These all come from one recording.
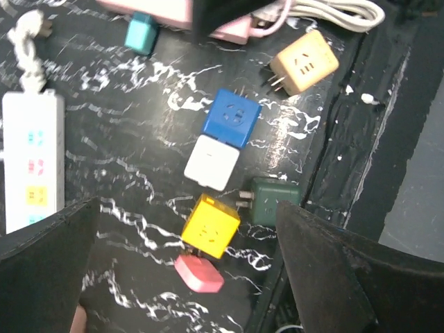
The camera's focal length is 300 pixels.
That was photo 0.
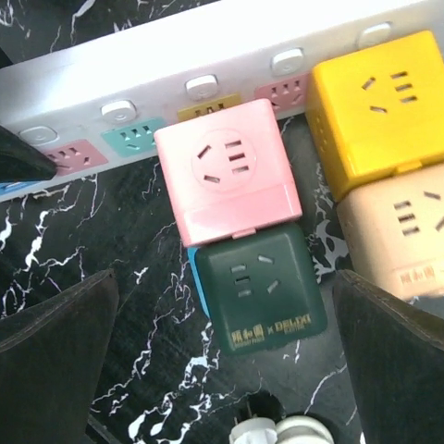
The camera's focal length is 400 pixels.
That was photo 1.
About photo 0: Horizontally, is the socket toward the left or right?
right
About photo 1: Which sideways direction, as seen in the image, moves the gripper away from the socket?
left
